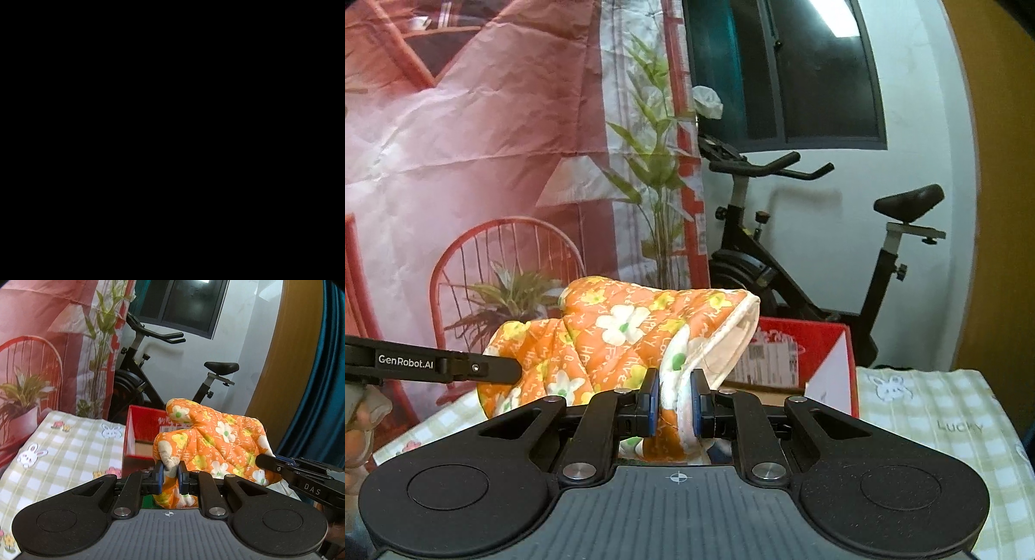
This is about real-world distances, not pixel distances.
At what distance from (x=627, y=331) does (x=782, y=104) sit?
5.045 ft

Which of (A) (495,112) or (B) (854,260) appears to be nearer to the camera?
(A) (495,112)

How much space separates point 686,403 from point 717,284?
1.18m

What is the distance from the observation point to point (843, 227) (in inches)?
45.40

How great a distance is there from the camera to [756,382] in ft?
1.61

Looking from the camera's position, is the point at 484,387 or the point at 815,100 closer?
the point at 484,387

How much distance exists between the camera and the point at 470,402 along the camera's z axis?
0.49 metres

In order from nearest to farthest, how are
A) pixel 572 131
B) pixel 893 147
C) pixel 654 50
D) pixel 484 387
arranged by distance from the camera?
pixel 484 387 < pixel 572 131 < pixel 654 50 < pixel 893 147

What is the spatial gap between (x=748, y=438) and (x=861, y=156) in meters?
1.33

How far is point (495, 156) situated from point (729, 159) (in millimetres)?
881

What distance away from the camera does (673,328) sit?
0.17 m

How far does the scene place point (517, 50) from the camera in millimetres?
526

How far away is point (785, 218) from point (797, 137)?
406 mm

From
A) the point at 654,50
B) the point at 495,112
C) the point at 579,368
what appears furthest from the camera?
the point at 654,50

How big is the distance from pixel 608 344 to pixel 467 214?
58.8 centimetres

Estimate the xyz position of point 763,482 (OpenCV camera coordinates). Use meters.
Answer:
(0.017, 0.035, 0.053)

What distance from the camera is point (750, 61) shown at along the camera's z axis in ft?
4.34

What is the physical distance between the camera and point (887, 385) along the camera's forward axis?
45.6 centimetres

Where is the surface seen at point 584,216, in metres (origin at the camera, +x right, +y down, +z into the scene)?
(-0.231, -0.217, 0.789)

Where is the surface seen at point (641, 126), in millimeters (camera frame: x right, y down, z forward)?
(-99, -520, 856)

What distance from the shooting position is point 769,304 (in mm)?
1179

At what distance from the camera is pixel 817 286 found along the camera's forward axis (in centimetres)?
129.1

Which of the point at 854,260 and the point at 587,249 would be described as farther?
the point at 854,260
